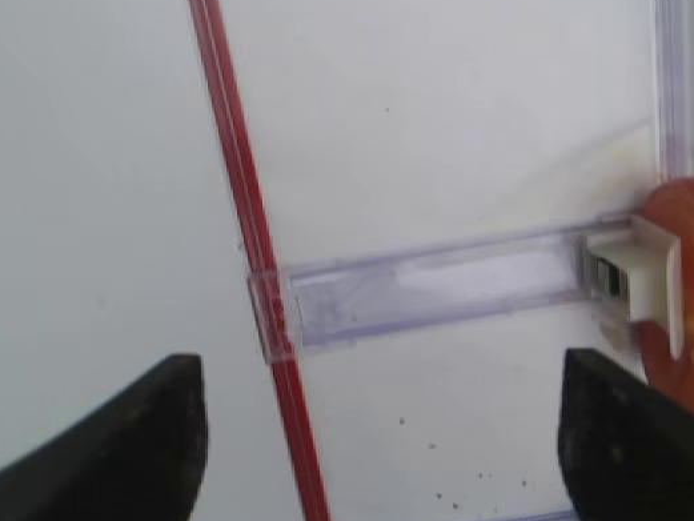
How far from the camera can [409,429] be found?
0.287m

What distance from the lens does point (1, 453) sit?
0.293 meters

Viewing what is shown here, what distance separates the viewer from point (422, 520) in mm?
301

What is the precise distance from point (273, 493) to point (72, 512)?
9.25 inches

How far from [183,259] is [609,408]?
0.199m

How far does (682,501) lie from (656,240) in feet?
0.548

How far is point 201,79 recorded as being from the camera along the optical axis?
24.3 cm

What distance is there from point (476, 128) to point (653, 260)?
0.261ft

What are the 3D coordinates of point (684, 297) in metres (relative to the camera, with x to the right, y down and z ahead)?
(0.112, 0.012, 0.214)

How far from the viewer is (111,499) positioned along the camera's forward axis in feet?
0.279

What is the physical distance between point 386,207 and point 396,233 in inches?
0.46

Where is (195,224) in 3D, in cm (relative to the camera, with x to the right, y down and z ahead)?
(-5.9, -1.4, 26.0)

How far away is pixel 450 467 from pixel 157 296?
0.147 meters

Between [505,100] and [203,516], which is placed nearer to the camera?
[505,100]

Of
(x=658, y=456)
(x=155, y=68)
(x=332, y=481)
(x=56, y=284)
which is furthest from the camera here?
(x=332, y=481)

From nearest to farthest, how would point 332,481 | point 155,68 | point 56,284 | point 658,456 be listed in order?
point 658,456
point 155,68
point 56,284
point 332,481

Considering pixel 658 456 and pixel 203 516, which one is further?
pixel 203 516

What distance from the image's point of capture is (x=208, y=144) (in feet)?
0.821

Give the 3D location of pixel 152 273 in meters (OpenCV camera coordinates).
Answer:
(-0.078, 0.005, 0.266)

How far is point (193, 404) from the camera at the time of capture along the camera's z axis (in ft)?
0.379

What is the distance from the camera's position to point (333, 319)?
27.1cm

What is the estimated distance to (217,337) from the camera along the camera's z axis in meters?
0.274
